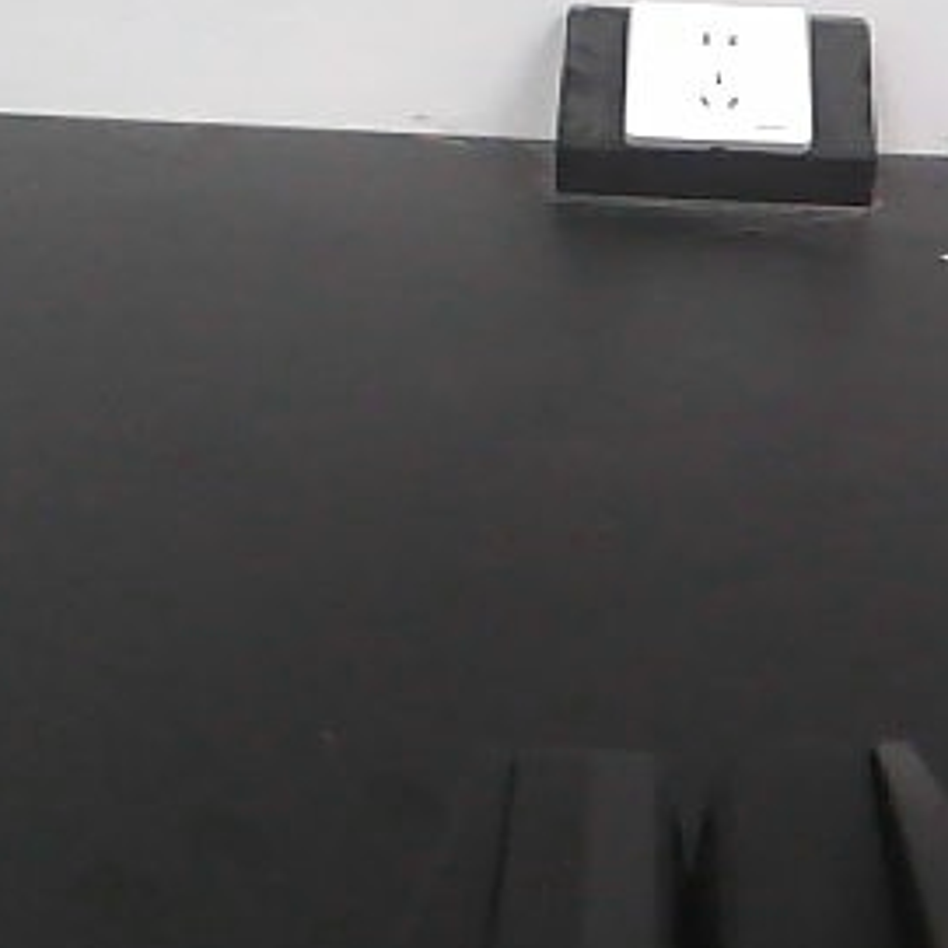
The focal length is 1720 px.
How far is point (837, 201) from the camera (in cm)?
77.7
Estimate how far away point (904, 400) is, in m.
0.593
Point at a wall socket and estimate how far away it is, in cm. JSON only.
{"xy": [718, 68], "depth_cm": 79.3}
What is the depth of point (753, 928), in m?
0.095
